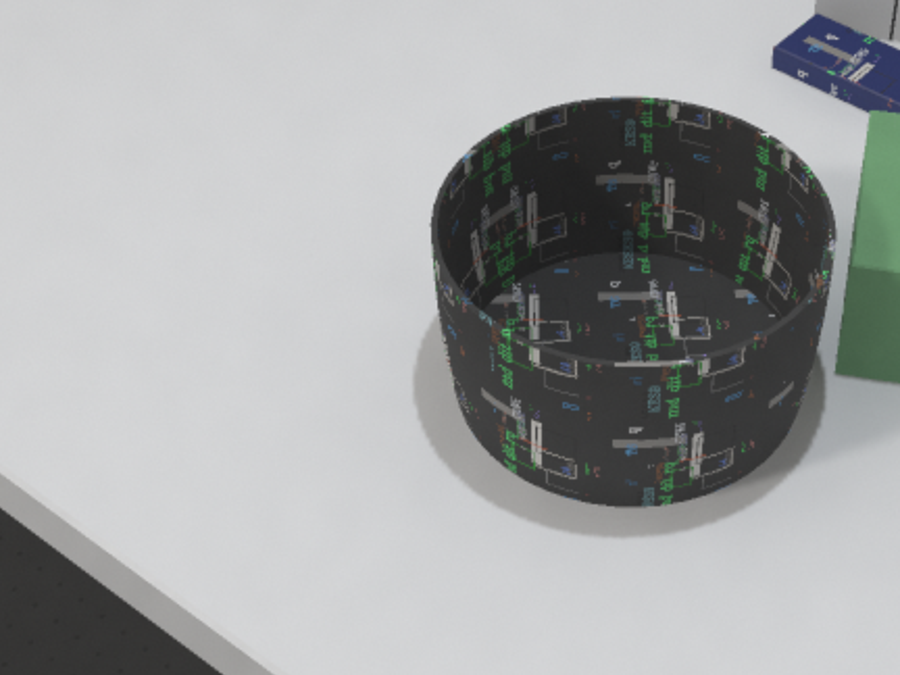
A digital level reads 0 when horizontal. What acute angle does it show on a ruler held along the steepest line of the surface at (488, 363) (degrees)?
~89°
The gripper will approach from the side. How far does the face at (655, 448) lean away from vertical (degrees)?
~3°
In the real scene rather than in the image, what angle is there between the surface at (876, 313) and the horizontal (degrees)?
~90°
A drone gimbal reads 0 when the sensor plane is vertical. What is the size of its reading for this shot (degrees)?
~45°
